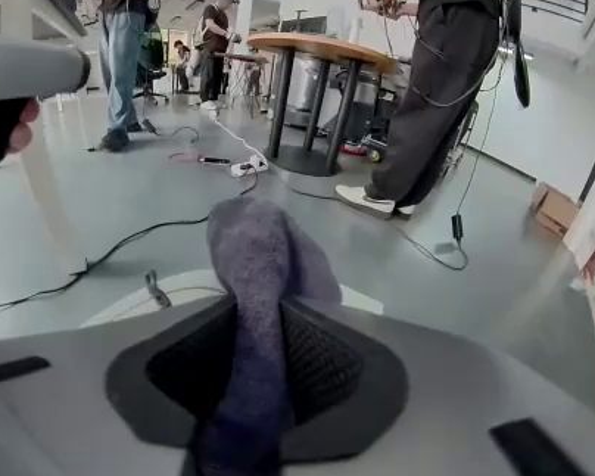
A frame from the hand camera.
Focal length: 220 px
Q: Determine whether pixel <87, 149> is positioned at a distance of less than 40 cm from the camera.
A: nope
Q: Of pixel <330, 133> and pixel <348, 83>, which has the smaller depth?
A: pixel <348, 83>
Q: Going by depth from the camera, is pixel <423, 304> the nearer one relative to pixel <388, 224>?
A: yep
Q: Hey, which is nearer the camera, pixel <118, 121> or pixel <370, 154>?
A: pixel <118, 121>
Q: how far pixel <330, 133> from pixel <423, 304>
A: about 164.8 cm
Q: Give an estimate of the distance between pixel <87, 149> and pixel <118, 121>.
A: about 32.6 cm
